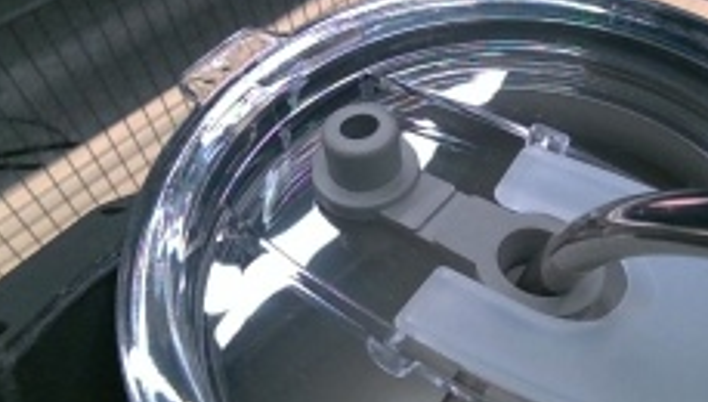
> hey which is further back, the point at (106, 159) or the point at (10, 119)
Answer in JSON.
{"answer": "point at (10, 119)"}
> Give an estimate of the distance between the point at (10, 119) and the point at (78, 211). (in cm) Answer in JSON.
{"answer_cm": 122.0}
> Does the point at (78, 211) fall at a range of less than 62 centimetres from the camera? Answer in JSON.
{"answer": true}
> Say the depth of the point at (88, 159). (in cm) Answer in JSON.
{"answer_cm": 51.3}
